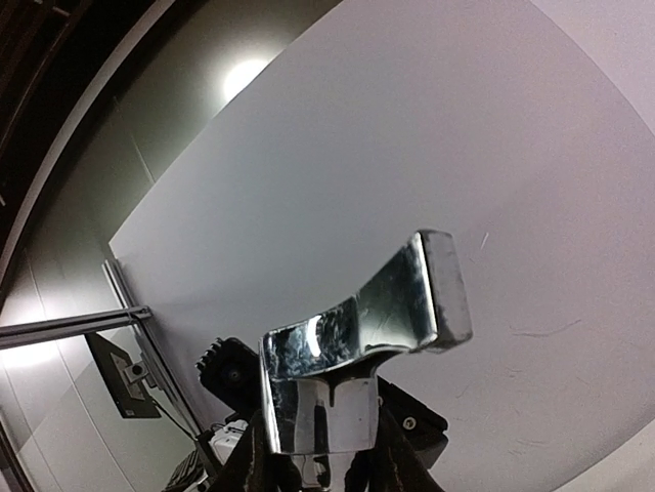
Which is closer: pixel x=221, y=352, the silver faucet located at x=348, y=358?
The silver faucet located at x=348, y=358.
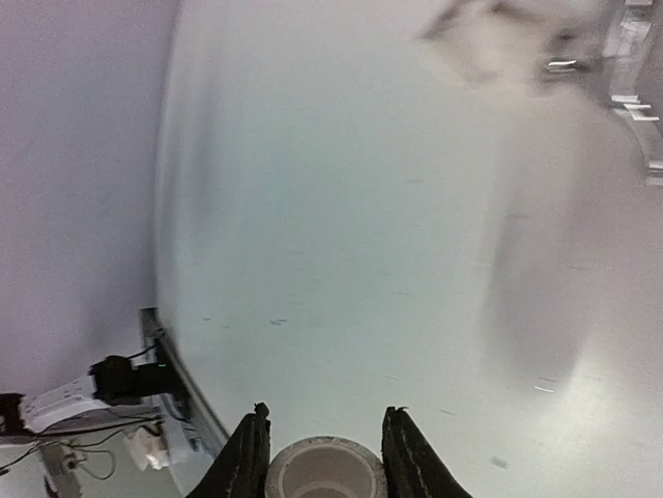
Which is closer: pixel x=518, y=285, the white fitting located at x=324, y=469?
The white fitting located at x=324, y=469.
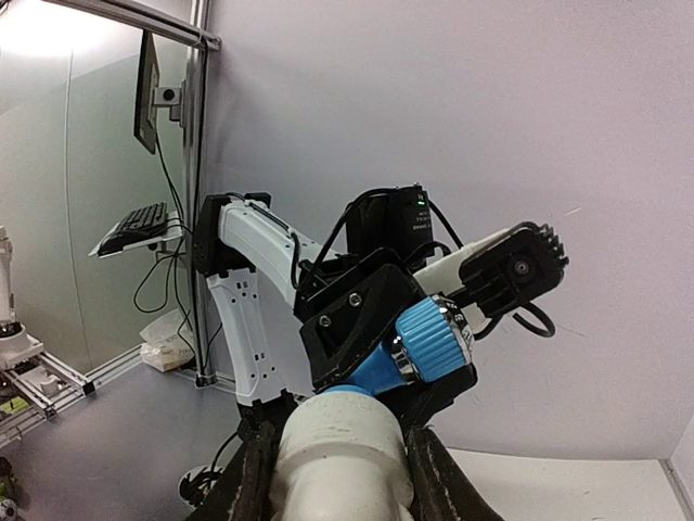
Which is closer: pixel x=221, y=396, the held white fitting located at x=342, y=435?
The held white fitting located at x=342, y=435.
